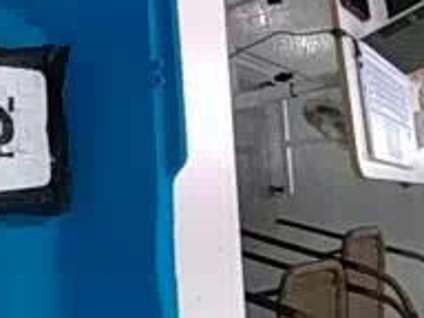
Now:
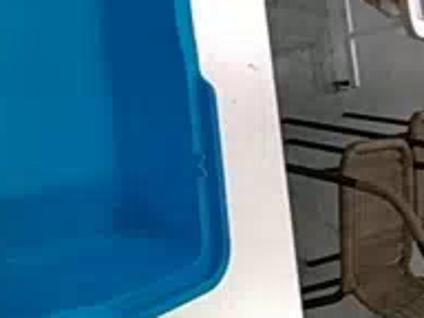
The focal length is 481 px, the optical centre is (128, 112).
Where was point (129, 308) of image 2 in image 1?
out of view
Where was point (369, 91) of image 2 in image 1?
[301, 199]
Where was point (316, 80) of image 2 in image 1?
[253, 184]
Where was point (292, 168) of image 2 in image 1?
hidden
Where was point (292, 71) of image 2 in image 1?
hidden
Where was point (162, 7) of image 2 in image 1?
[137, 232]
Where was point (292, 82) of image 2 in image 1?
hidden
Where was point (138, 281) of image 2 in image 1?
out of view
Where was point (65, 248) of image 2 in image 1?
out of view
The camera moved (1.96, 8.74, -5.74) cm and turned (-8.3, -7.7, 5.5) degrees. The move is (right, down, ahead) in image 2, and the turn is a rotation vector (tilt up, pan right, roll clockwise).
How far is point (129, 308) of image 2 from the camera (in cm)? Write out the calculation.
In image 1: out of view, so can't triangulate
Depth by eye ≈ 23.9 cm
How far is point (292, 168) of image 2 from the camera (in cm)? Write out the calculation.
In image 1: hidden, so can't triangulate
Depth by eye ≈ 125.3 cm
